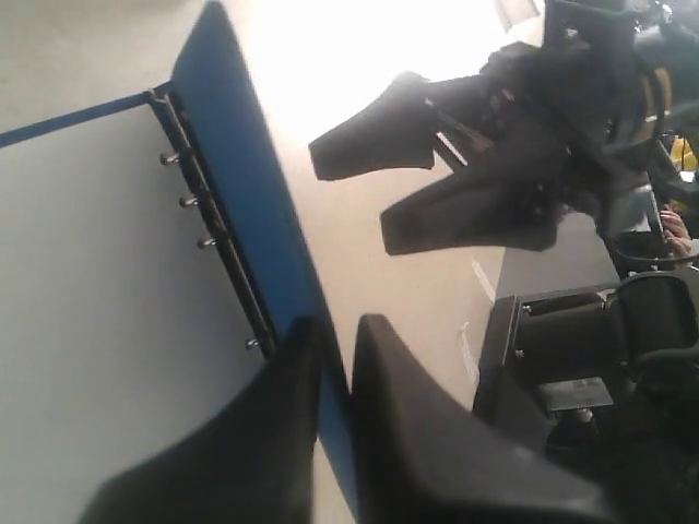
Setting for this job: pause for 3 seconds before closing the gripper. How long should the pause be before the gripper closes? 3 seconds
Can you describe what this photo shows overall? A blue-edged, pale panel or binder-like object with a dark metal strip lies on a light surface. A black robot gripper reaches in from the upper right, and more dark equipment sits at the lower right. Blurry dark gripper fingers show along the bottom edge, and bright light washes out the top.
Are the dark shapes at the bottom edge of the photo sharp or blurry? Blurry and out of focus
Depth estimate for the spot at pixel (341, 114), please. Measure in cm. 45.7 cm
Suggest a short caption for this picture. Black gripper beside a blue-edged object
